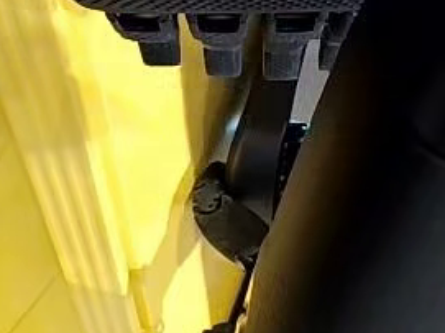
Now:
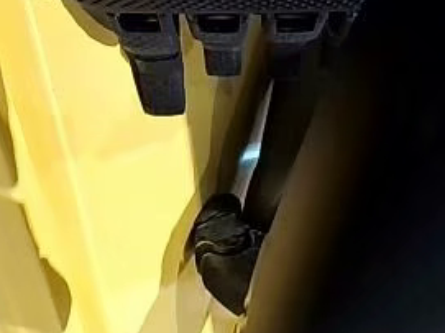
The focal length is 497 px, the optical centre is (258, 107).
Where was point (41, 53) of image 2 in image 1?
[106, 125]
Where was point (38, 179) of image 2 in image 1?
[102, 173]
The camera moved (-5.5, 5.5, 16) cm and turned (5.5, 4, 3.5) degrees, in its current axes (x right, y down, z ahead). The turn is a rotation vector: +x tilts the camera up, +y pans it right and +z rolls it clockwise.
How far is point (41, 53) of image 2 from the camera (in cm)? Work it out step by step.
Match in image 1: (106, 125)
Lens distortion: small
Corrected for the turn = (106, 125) rotated by (-5.5, -4, -3.5) degrees = (68, 185)
Parallax in y = 185 − 53 = 132 px
Pixels from centre = 185 − 107 = 78 px
Depth = (focal length × move down − pixels from centre × move ahead) / parallax = (497 × 5.5 − 78 × 16) / 132 = (2733.5 − 1248) / 132 = 1485.5 / 132 = 11.3 cm
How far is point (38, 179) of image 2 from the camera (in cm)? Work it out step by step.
Match in image 1: (102, 173)
Lens distortion: small
Corrected for the turn = (102, 173) rotated by (-5.5, -4, -3.5) degrees = (66, 236)
Parallax in y = 236 − 179 = 57 px
Pixels from centre = 236 − 107 = 129 px
Depth = (focal length × move down − pixels from centre × move ahead) / parallax = (497 × 5.5 − 129 × 16) / 57 = (2733.5 − 2064) / 57 = 669.5 / 57 = 11.7 cm
